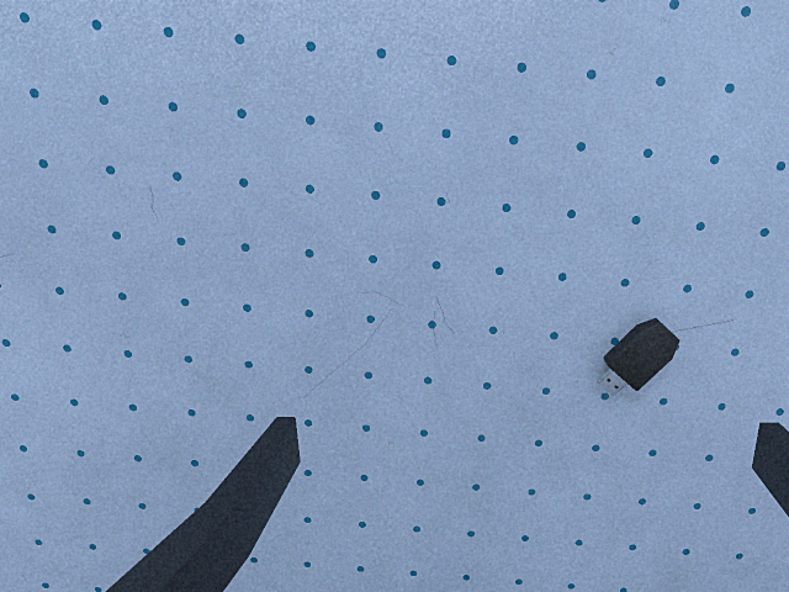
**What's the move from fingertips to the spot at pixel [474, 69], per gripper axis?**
1.3 cm to the left, 8.0 cm up and 7.0 cm forward

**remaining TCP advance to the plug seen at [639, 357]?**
about 6.2 cm

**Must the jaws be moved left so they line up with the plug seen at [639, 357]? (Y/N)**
N

